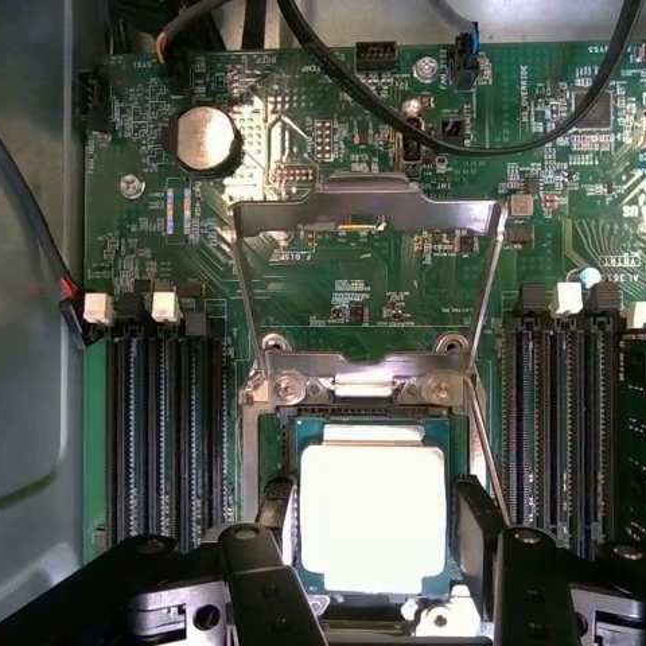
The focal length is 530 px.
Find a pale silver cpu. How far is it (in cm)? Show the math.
Pixel: (372, 520)
Edge pixels: (373, 424), (373, 594)
Size in the image = 594 - 424 = 170 px
Physical size ≈ 4.6 cm
Depth = focal length · physical size / size in the image = 530 · 4.6 / 170 = 14.3 cm
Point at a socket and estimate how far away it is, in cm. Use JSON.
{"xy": [358, 389], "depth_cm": 16.2}
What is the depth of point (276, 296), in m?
0.169
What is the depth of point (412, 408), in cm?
16.1
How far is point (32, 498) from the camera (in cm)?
14.9
